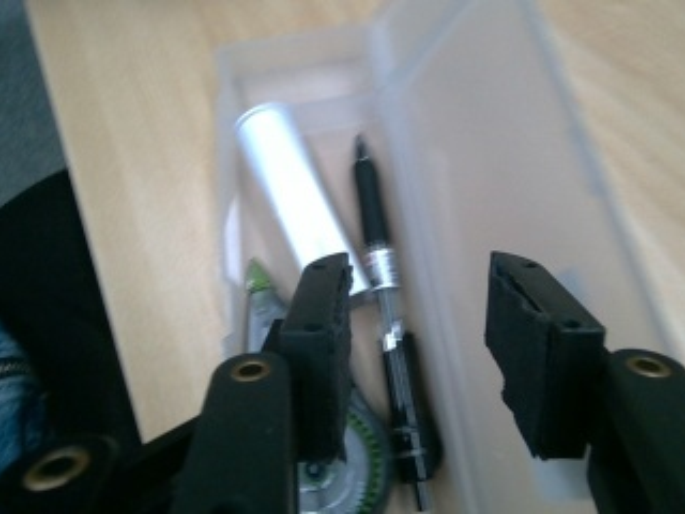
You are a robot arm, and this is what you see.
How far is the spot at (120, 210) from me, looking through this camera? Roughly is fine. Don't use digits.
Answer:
two hundred thirteen millimetres
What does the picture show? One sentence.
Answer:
A black robot gripper reaches over a translucent plastic box on a wooden surface, with pens, a white cylinder and a round grey and green item inside.
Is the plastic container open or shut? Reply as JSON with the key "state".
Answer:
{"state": "open"}
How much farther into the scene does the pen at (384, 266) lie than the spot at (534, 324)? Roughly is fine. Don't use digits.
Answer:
one hundred two millimetres
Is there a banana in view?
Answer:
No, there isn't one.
